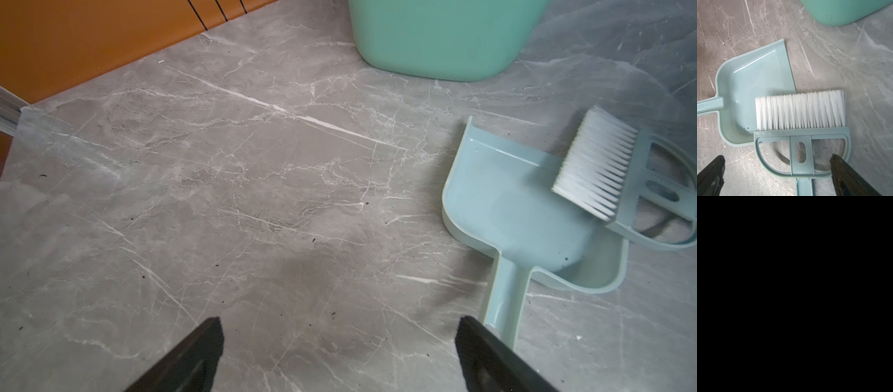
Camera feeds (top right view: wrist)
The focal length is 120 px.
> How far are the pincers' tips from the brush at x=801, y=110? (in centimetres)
About 6.6 centimetres straight-line.
